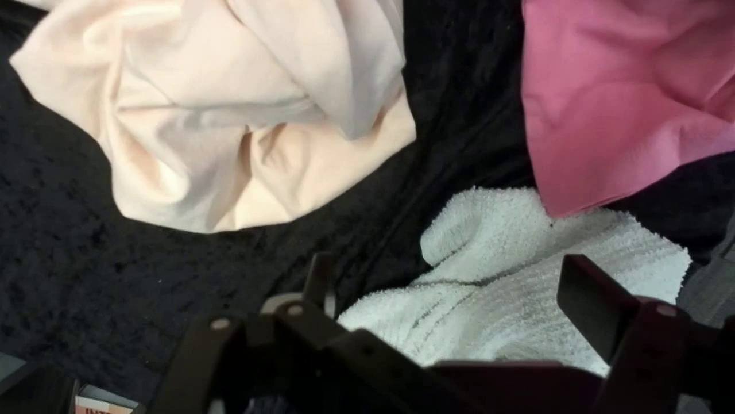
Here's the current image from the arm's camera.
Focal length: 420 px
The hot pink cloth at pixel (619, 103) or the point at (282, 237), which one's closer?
The hot pink cloth at pixel (619, 103), by the look of it.
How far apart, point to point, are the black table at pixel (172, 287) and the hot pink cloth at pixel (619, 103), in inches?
11.9 in or so.
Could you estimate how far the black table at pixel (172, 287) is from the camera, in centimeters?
29.9 cm or so.
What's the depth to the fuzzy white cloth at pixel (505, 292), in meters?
It's roughly 0.253 m from the lens.
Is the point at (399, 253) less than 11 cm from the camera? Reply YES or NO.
NO
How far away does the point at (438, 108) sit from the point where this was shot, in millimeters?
Depth: 244 mm.
